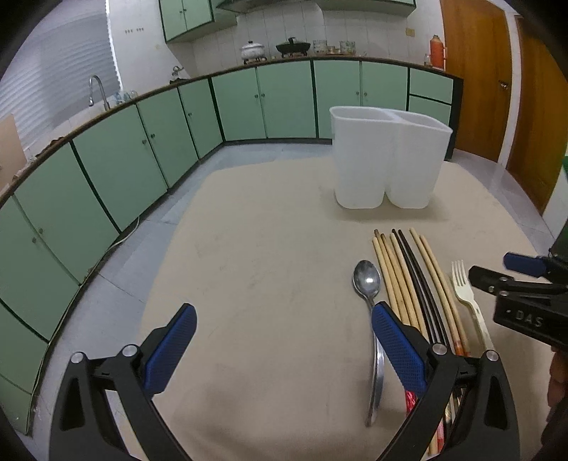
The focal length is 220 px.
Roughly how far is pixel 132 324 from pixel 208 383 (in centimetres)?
86.5

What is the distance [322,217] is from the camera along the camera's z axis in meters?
0.267

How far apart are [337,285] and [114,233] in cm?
138.3

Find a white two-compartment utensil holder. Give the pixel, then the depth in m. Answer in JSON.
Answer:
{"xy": [386, 159], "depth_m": 0.218}

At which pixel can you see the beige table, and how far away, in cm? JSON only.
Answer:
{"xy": [266, 255], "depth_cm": 23.4}

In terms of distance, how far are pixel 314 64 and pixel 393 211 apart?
1.608 metres

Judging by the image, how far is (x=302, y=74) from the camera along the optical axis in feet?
4.294

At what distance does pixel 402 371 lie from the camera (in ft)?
0.228

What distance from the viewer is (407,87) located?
3.618 feet

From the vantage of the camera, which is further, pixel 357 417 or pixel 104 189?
pixel 104 189

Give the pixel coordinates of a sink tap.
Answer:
(101, 89)

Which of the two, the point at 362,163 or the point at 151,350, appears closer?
the point at 151,350

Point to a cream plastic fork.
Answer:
(468, 301)

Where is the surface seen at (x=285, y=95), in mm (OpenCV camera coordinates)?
(11, -1185, 1489)

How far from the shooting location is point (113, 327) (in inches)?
27.87

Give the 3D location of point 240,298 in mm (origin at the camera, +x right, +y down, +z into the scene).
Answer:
(-42, 55, 199)

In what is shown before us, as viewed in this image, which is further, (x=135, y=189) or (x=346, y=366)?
(x=135, y=189)

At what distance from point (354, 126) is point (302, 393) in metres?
0.244

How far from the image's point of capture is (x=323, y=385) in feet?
0.444

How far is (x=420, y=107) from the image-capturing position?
46.35 inches

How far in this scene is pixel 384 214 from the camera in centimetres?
26.0

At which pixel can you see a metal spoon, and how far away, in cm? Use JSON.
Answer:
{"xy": [369, 283], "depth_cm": 19.0}

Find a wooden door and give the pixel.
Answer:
(497, 88)
